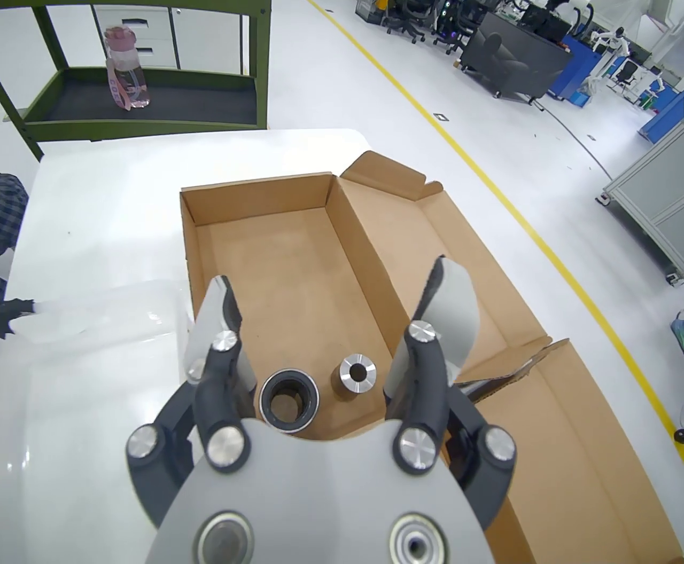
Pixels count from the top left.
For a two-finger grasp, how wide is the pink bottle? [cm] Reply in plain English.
9.1 cm
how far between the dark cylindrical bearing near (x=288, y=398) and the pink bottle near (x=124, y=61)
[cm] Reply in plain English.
Roughly 100.7 cm.
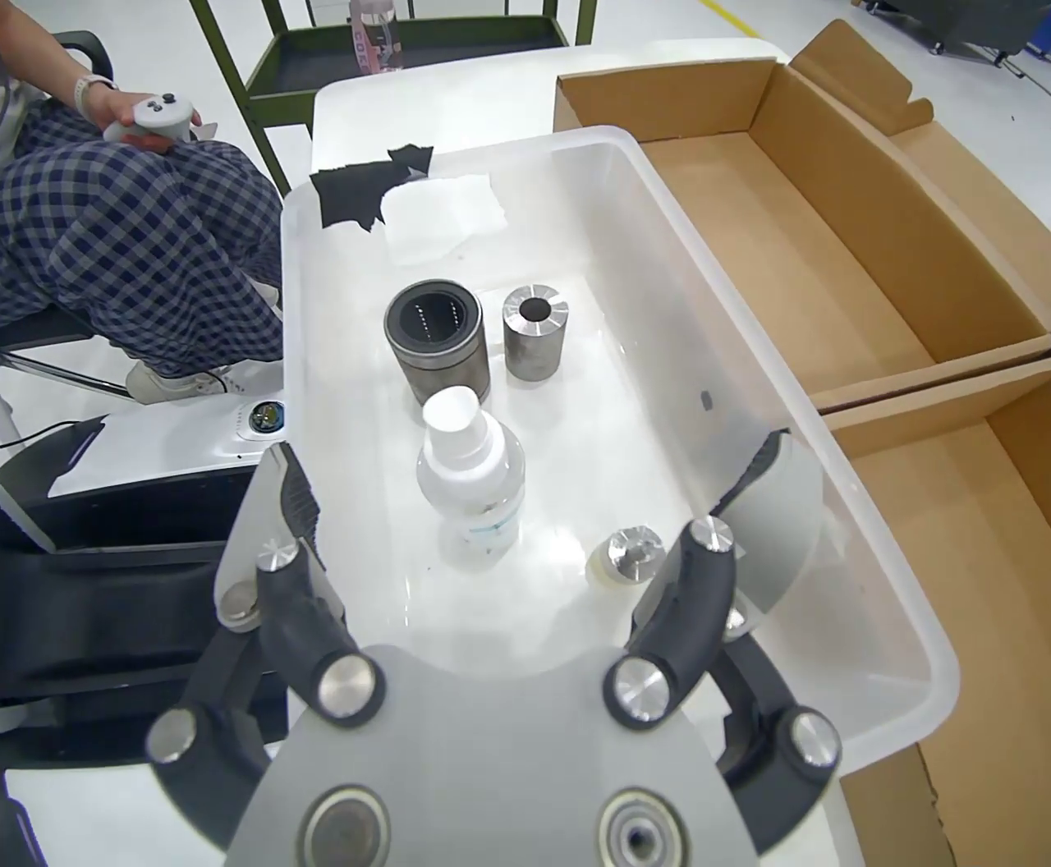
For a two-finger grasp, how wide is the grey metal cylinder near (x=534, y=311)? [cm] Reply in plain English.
3.5 cm
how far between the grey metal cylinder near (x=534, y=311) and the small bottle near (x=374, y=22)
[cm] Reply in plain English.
Roughly 93.9 cm.
